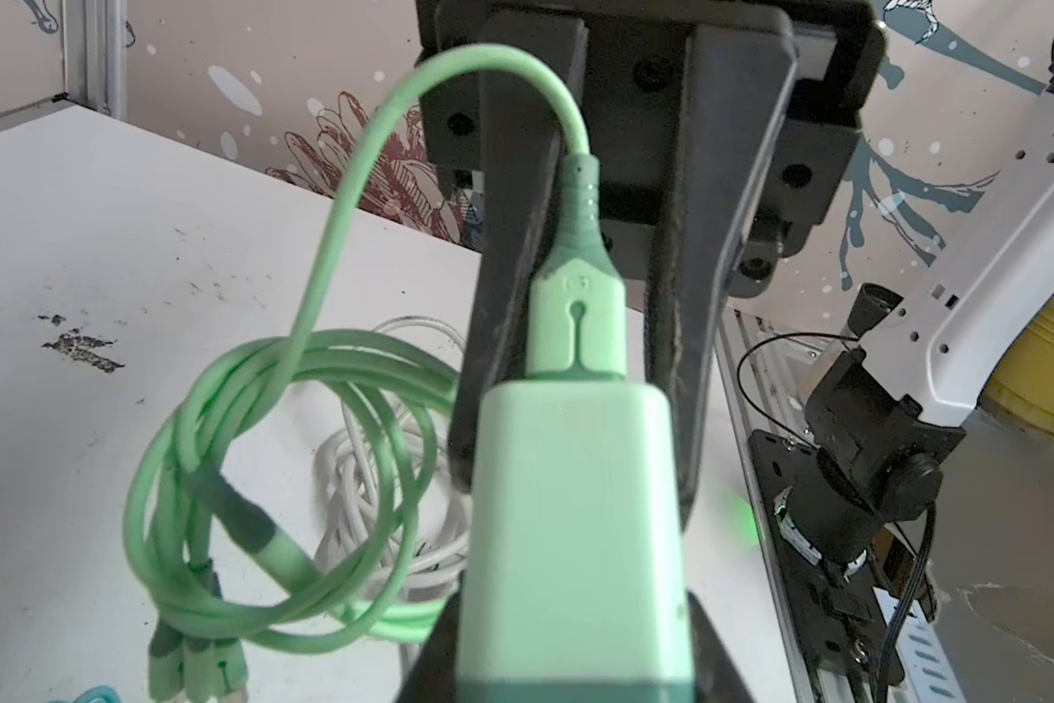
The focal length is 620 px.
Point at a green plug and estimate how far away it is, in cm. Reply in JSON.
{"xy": [573, 490], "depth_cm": 7.5}
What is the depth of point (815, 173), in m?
0.149
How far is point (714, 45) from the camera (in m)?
0.116
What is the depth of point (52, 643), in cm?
27.3
